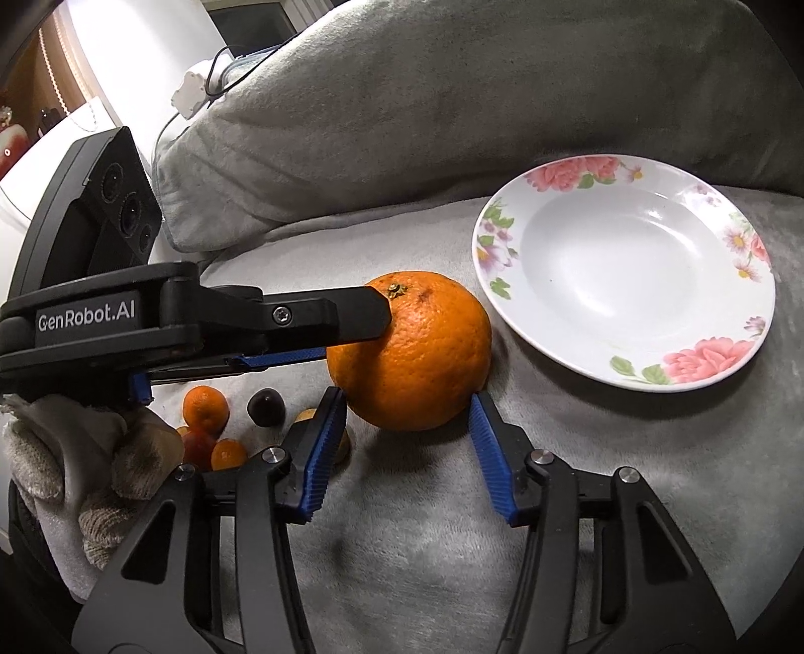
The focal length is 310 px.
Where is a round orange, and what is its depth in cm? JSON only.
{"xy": [408, 380], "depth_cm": 10.7}
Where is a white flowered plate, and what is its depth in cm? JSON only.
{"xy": [626, 268], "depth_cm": 14.0}
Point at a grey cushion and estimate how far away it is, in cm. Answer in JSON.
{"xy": [406, 562], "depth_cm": 9.6}
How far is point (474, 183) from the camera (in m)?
0.24
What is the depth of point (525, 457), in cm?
7.5
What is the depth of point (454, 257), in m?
0.20
